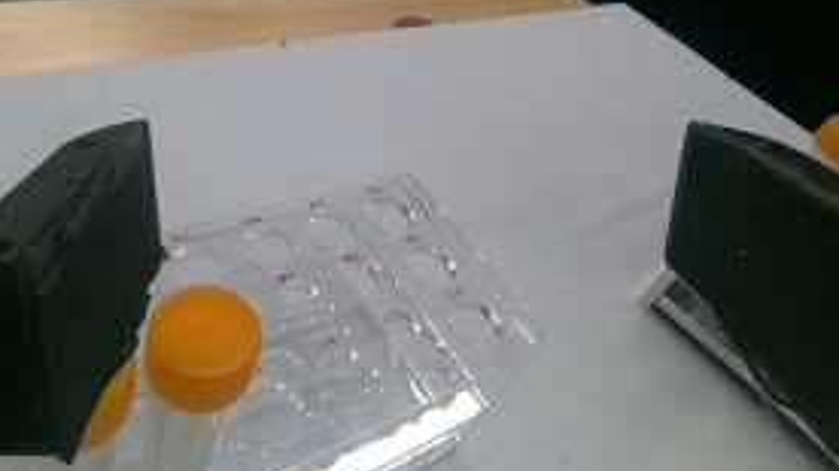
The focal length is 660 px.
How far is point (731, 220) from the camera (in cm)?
9.1
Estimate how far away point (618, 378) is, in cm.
29.7
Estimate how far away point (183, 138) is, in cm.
33.7
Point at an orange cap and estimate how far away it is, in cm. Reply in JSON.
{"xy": [205, 326], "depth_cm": 12.1}
